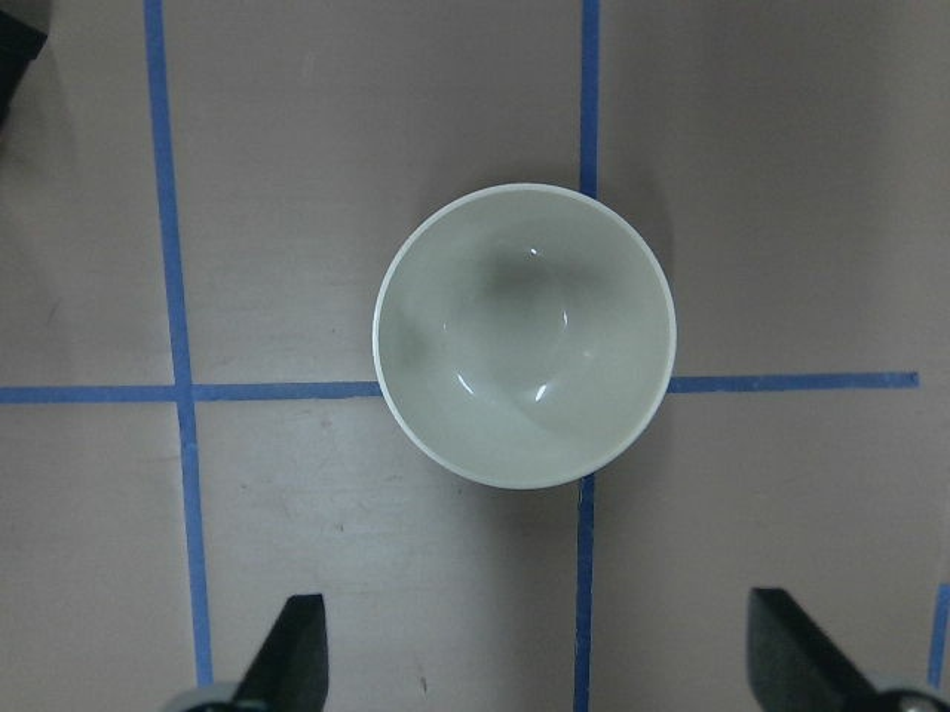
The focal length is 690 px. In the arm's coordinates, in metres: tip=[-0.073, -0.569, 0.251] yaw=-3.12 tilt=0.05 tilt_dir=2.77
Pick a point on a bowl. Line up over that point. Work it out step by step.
Bowl: at (526, 319)
Spot straight below the gripper: (481, 397)
Offset right in the picture ≈ 0.028 m
Offset up in the picture ≈ 0.046 m
Picture right, in the arm's axes = (cos(yaw), sin(yaw)) = (cos(-3.12), sin(-3.12)) = (-1.000, -0.022)
Picture up, in the arm's axes = (-sin(yaw), cos(yaw)) = (0.022, -1.000)
Move = offset right × picture right + offset up × picture up = 0.028 × (-1.000, -0.022) + 0.046 × (0.022, -1.000) = (-0.027, -0.047) m
New position = tip + move = (-0.073, -0.569) + (-0.027, -0.047) = (-0.100, -0.616) m
Length of the move = √((-0.027)² + (-0.047)²) = 0.054 m
Lined up already (within 0.02 m)? 0.054 ≥ 0.02, so no
